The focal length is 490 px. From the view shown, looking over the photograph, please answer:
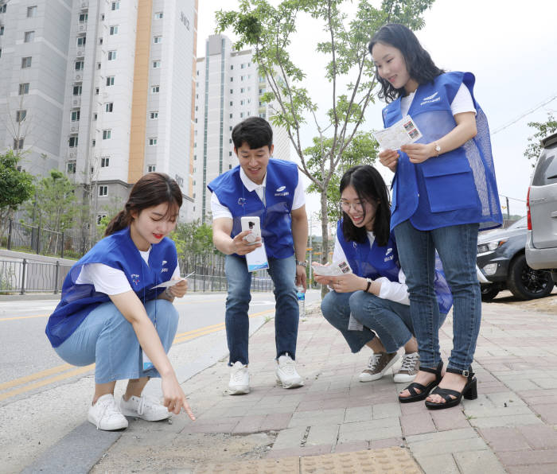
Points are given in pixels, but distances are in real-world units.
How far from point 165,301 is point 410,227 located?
1355 mm

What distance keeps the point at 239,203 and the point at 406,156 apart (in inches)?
46.7

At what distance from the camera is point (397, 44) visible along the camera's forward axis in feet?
8.50

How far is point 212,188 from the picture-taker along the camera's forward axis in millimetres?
3424

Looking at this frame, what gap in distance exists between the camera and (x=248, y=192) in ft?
10.8

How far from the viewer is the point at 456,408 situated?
215 centimetres

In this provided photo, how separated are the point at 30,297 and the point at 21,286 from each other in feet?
2.12

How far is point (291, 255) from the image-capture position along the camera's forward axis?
134 inches

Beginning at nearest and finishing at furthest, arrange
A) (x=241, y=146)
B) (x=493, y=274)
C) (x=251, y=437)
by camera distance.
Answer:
(x=251, y=437)
(x=241, y=146)
(x=493, y=274)

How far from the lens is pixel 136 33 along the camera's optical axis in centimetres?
4919

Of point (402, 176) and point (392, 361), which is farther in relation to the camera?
point (392, 361)

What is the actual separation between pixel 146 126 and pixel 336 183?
39115mm

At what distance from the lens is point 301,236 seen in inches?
141

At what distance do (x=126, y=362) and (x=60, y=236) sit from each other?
27.7m

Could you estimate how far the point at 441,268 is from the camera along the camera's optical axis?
3094 mm

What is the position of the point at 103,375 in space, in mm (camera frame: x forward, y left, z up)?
(2338, 827, -657)

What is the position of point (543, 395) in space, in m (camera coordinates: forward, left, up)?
(2.19, -1.17, -0.70)

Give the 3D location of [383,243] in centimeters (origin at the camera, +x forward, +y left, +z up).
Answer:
(312, -66, -4)

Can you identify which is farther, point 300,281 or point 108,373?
point 300,281

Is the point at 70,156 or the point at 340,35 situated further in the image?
the point at 70,156

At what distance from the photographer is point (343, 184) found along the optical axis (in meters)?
3.16

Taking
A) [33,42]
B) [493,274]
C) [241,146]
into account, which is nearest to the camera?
[241,146]

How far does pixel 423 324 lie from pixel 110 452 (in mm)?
1629
